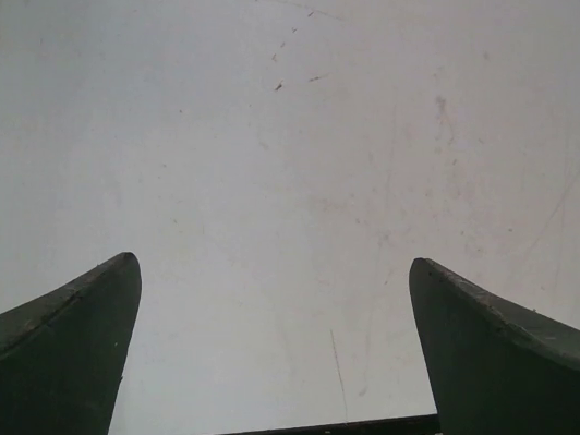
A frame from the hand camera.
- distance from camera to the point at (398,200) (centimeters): 38.2
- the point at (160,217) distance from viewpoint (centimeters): 29.9
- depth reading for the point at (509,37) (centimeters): 43.2
